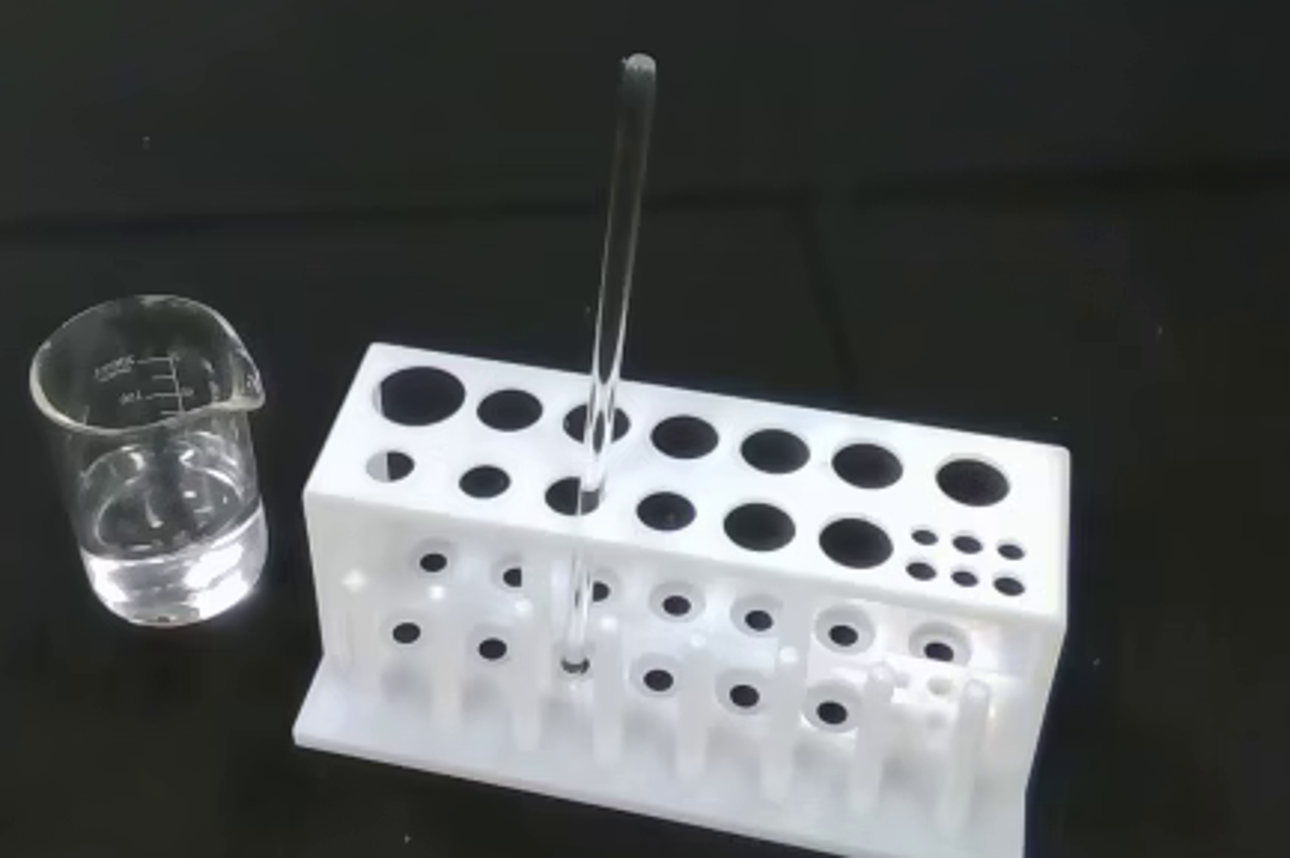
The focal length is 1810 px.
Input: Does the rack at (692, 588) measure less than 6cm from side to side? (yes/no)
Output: No
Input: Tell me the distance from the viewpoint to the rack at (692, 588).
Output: Roughly 0.543m
